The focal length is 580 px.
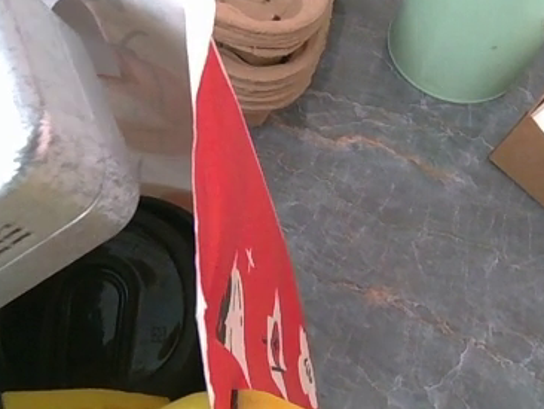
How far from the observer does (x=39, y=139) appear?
6.5 cm

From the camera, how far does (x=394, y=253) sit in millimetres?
385

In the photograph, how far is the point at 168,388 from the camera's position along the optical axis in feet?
0.537

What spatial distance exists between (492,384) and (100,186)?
1.104 ft

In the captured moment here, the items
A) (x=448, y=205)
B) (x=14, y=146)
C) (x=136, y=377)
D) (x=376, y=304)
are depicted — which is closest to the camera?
(x=14, y=146)

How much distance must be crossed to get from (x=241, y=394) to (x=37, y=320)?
11.3 cm

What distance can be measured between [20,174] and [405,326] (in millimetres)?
330

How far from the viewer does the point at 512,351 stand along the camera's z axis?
363mm

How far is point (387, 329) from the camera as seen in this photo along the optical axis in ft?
1.192

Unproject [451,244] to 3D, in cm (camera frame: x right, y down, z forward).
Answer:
(11.7, 2.6, 39.0)

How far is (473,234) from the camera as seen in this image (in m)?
0.394

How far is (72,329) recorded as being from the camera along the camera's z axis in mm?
176

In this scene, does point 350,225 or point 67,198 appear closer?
point 67,198

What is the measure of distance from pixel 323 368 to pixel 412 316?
0.216 ft

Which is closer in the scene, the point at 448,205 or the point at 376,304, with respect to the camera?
the point at 376,304

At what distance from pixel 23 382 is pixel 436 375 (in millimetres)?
257

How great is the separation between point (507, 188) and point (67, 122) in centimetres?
38.7

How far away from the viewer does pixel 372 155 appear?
16.29 inches

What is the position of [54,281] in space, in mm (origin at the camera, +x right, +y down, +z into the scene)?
(-69, 24, 179)

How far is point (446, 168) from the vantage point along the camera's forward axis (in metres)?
0.414

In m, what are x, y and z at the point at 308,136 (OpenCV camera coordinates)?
(0.025, -0.049, 0.417)

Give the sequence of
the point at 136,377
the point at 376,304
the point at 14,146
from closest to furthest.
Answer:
the point at 14,146 < the point at 136,377 < the point at 376,304

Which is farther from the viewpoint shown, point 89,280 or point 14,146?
point 89,280
